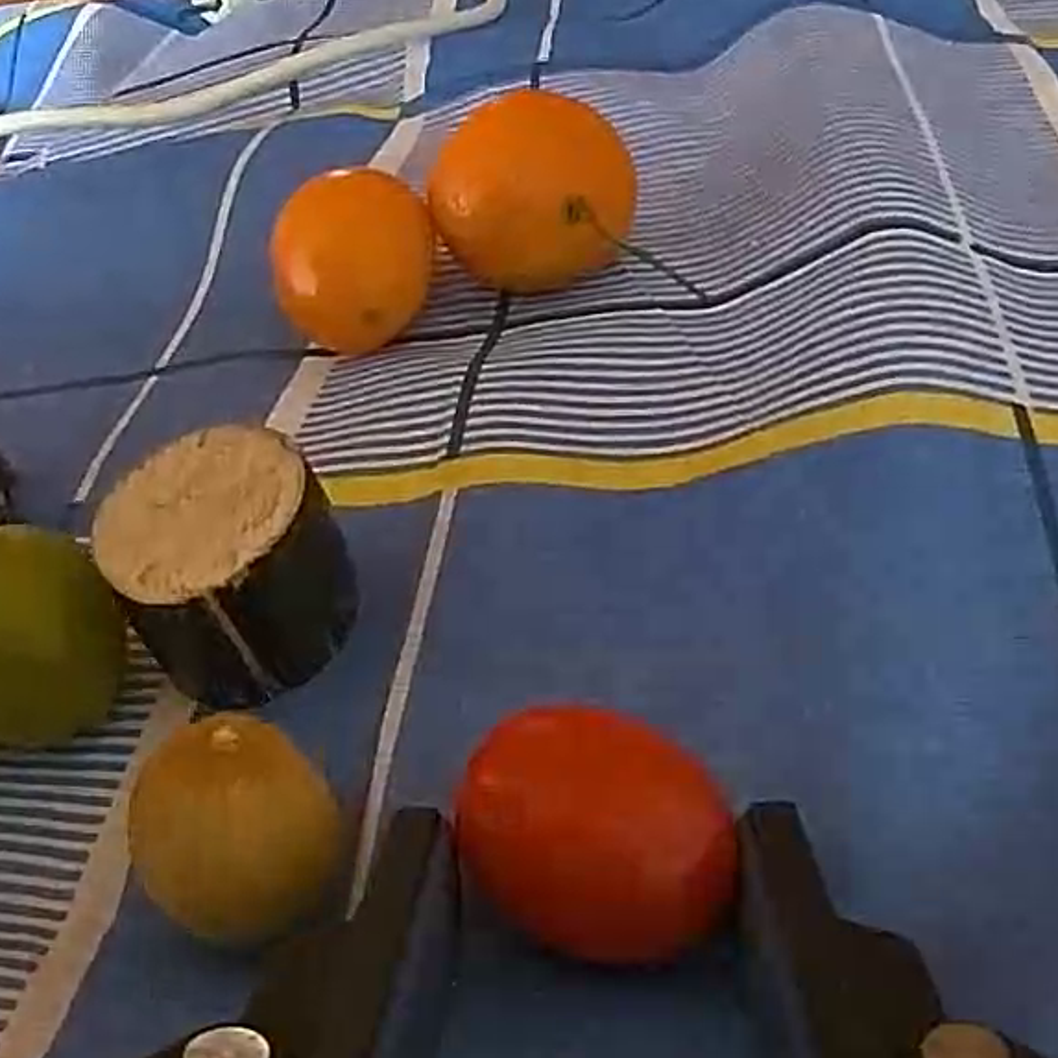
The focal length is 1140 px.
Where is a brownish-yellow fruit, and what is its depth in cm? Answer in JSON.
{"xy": [240, 842], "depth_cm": 12.0}
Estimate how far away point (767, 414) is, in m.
0.180
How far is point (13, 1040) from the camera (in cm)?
12.0
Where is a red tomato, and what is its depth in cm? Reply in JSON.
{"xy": [589, 826], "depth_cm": 11.1}
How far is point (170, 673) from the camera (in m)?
0.156
